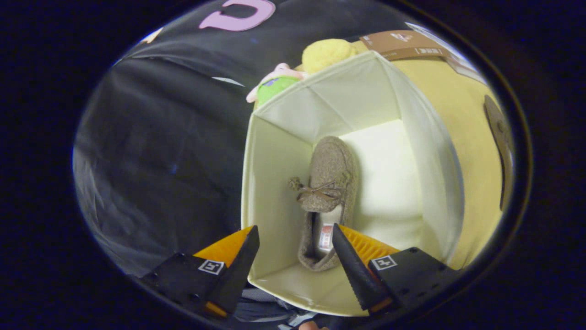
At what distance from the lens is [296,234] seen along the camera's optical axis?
223 millimetres

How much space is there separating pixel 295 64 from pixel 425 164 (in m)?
0.81

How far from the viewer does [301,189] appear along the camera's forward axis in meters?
0.24

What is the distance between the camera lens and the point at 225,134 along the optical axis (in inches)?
25.57

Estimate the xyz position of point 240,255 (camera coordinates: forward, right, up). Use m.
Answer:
(0.083, -0.039, -0.067)

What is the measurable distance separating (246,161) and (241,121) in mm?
653

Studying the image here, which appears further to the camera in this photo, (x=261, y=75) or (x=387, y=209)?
(x=261, y=75)

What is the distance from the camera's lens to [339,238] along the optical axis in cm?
11.4

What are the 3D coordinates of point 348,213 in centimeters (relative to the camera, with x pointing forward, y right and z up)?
(17.7, 6.6, -6.3)

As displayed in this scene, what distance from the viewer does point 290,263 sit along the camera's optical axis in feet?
0.64

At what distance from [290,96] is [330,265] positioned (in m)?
0.25

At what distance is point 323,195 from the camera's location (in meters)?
0.19

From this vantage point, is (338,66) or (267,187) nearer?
(338,66)

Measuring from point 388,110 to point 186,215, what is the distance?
2.293 feet

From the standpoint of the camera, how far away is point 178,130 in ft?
1.57

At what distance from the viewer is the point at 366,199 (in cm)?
20.4

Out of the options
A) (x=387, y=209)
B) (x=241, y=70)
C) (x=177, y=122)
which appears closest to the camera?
(x=387, y=209)

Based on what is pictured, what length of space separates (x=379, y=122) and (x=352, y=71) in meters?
0.12

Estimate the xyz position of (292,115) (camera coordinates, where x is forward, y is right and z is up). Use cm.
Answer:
(21.1, -0.6, 9.5)

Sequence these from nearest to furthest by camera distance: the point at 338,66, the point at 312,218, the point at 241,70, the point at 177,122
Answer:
the point at 338,66, the point at 312,218, the point at 177,122, the point at 241,70

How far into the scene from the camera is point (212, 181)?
22.83 inches

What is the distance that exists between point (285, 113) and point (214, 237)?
0.61m

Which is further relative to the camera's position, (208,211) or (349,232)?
(208,211)
